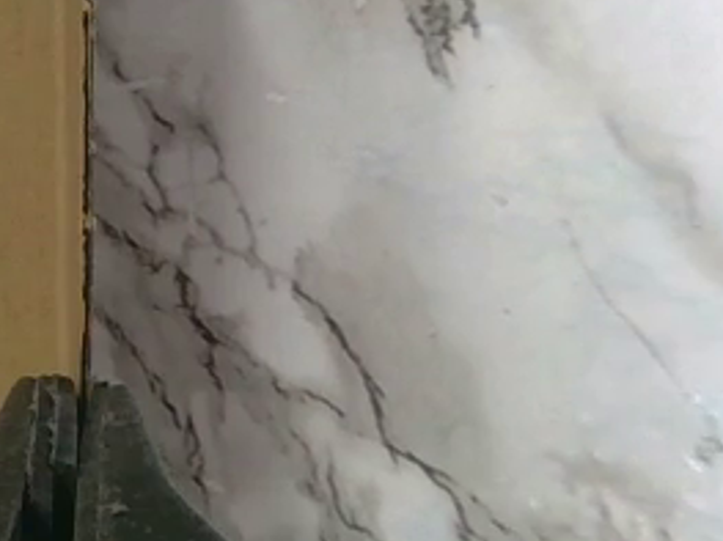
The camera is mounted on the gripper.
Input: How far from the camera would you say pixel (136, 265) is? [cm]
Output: Maybe 22.5 centimetres.
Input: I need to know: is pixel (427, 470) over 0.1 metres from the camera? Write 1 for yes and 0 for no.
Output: 1
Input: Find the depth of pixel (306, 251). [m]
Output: Approximately 0.223 metres.
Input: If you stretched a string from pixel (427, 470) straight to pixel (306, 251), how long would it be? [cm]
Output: I get 4.6 centimetres.
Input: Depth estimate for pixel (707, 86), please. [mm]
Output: Roughly 216 millimetres from the viewpoint.
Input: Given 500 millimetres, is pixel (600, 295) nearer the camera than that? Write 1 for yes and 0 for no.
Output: 1
